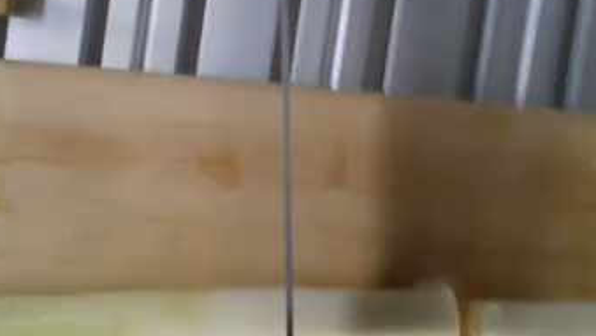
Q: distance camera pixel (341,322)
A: About 315 millimetres.
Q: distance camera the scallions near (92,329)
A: About 308 millimetres.
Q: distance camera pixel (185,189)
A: About 319 millimetres.
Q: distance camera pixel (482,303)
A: About 319 millimetres.
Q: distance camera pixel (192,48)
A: About 330 millimetres.
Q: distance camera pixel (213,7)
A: About 329 millimetres.
